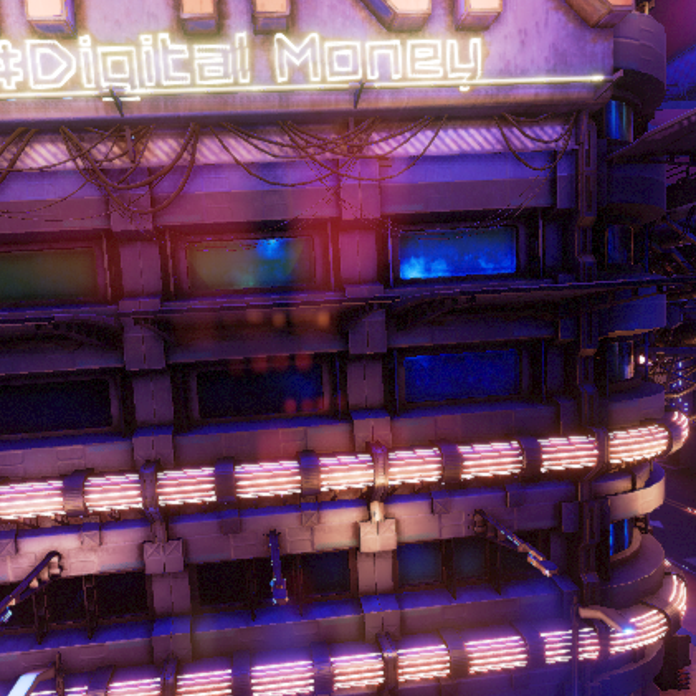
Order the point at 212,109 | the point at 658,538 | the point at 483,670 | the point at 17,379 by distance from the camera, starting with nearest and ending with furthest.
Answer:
1. the point at 212,109
2. the point at 17,379
3. the point at 483,670
4. the point at 658,538

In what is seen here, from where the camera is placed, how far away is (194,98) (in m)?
10.5

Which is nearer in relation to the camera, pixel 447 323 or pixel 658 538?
pixel 447 323

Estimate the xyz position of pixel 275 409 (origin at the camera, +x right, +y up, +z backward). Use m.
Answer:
(-1.82, -1.52, -12.67)

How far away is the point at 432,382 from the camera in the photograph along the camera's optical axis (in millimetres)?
13396

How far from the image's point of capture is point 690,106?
133 ft

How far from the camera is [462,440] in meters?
12.8

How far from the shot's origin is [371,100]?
11.2m

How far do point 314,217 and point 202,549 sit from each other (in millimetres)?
8025

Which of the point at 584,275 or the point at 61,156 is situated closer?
the point at 61,156

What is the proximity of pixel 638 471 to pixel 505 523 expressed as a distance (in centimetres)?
392

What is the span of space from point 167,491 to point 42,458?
10.0 feet

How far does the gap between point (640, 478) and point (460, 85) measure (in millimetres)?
10487

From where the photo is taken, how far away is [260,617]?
12220 mm

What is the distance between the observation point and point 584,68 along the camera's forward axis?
471 inches

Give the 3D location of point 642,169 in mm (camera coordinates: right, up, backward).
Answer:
(6913, 4178, -13784)

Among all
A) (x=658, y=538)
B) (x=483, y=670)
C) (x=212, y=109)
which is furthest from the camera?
(x=658, y=538)

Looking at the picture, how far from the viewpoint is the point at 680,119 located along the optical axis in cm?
1068

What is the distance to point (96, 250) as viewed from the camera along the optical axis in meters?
11.7

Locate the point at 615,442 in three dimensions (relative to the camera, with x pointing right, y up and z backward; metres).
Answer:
(6.06, -2.23, -12.71)

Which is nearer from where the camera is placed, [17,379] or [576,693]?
[17,379]

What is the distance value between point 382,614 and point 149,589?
5.67 meters

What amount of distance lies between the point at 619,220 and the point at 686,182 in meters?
3.77
